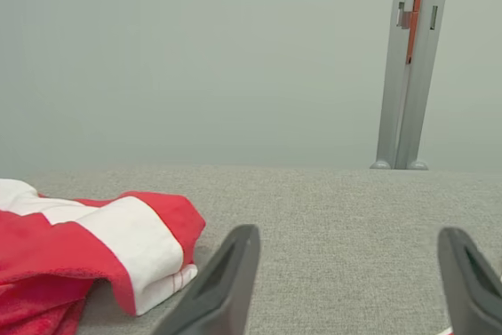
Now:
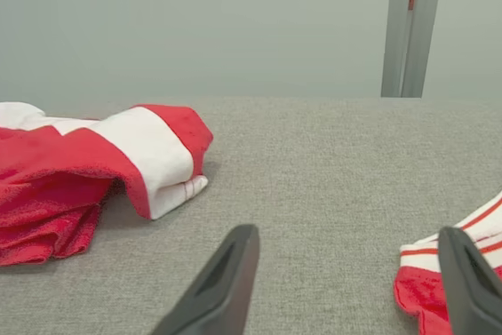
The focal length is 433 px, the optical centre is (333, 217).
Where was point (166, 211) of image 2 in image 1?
[152, 306]
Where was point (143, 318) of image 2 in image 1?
out of view
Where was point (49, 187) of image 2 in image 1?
[32, 285]
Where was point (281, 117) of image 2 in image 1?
[275, 195]
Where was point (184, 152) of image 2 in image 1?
[174, 245]
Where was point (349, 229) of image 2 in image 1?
[341, 330]
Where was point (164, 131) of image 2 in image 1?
[156, 223]
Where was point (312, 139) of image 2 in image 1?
[306, 221]
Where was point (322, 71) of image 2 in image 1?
[319, 133]
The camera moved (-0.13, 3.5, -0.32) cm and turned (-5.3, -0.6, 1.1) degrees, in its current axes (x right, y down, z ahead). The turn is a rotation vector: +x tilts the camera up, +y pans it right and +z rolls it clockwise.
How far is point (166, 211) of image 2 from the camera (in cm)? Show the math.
Match in image 1: (152, 306)
Lens distortion: small
Without the rotation = (152, 306) rotated by (5.3, 0.6, -1.1) degrees = (161, 268)
Parallax in y = 268 − 211 = 57 px
Pixels from centre = 268 − 217 = 51 px
Depth = (focal length × move down − pixels from centre × move ahead) ÷ parallax = (433 × 3.5 − 51 × (-0.32)) ÷ 57 = (1515.5 − (-16.32)) ÷ 57 = 1531.82 ÷ 57 = 26.9 cm
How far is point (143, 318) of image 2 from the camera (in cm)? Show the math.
Match in image 1: out of view, so can't triangulate
Estimated depth ≈ 20.9 cm
